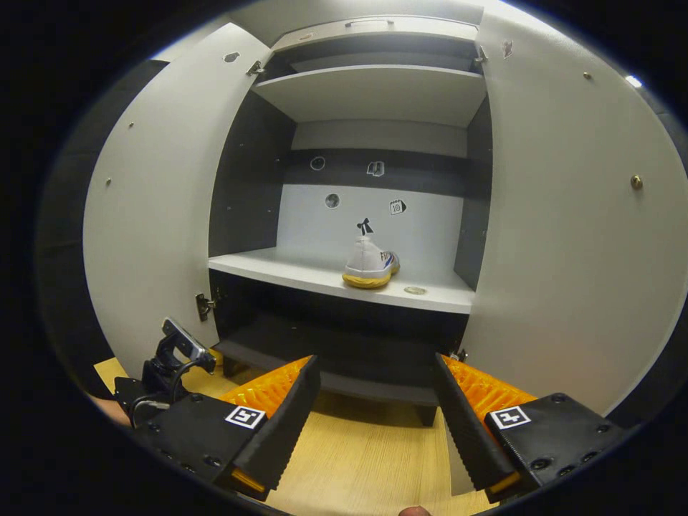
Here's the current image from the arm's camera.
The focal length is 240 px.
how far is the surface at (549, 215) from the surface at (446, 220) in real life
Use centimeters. approx 39.3cm
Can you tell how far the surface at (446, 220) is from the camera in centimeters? It's 50.0cm away.
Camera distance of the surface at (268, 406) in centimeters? About 8.1cm.
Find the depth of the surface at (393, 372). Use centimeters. Approximately 35.9cm.
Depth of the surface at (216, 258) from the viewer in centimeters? Close to 40.0cm.
